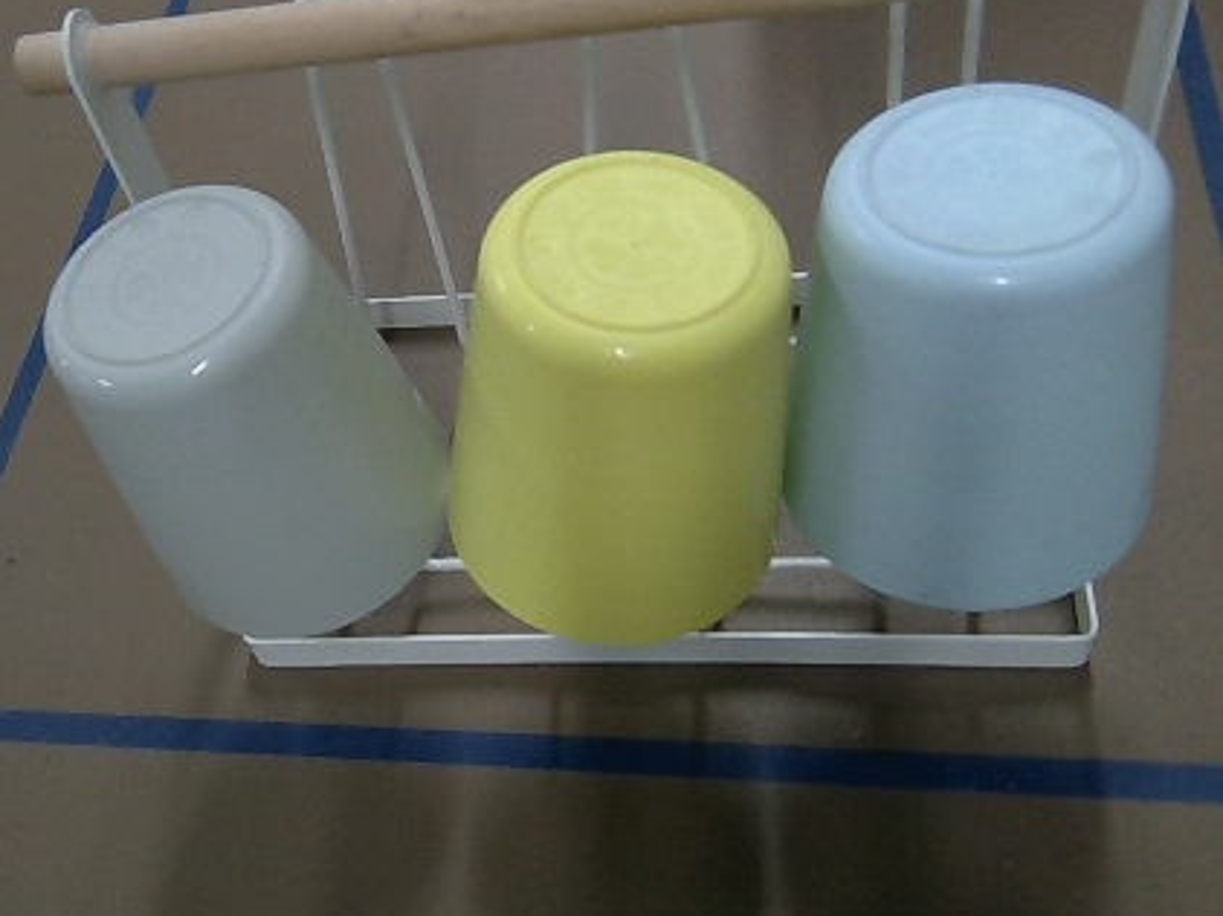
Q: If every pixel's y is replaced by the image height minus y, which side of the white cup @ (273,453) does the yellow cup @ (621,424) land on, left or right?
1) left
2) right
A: 2)
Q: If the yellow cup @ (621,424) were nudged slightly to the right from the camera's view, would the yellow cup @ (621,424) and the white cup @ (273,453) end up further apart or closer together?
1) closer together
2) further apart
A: 2)
